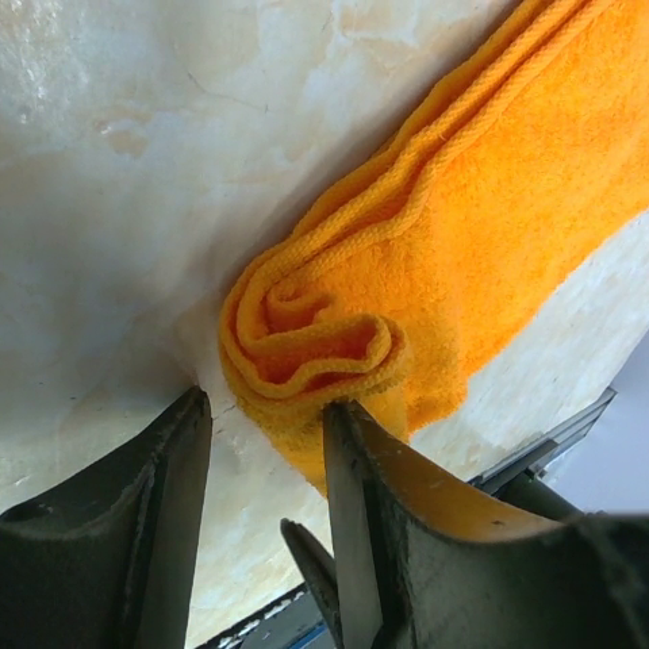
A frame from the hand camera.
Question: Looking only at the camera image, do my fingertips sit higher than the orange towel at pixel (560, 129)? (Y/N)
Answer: N

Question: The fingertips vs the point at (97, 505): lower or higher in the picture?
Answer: higher

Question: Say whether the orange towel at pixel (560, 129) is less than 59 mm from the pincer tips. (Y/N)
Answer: N

